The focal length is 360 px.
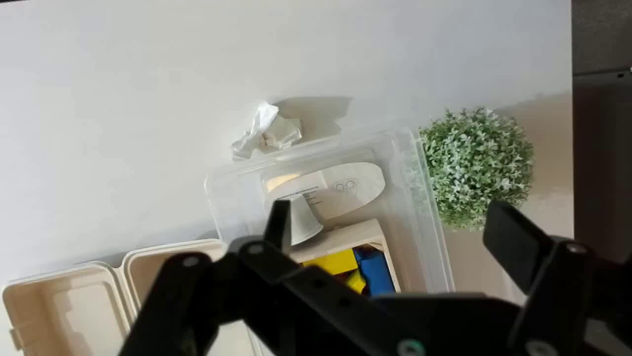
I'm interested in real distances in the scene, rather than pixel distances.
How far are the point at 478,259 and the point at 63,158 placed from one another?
0.530m

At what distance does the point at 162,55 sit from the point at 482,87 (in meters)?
0.376

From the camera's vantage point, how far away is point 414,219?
17.68 inches

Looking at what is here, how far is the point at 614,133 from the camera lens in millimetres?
895

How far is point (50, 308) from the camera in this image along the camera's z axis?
47.4 cm

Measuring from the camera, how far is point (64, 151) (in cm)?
44.2

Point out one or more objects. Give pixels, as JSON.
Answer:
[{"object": "clear bin", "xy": [434, 237]}]

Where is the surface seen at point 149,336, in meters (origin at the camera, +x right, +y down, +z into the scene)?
(-0.037, 0.034, 0.079)

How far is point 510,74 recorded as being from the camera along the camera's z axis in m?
0.423

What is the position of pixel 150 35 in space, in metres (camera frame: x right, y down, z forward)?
(-0.194, -0.167, 0.419)

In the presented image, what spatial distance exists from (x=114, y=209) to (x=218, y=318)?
407 millimetres

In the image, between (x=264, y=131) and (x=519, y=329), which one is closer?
(x=519, y=329)

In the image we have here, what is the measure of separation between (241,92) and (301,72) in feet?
0.245

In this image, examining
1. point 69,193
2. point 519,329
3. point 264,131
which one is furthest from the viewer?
point 69,193

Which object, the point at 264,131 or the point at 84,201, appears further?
the point at 84,201

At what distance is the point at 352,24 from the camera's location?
416mm

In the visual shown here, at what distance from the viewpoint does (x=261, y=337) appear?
0.109 metres

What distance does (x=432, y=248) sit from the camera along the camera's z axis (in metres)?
0.454
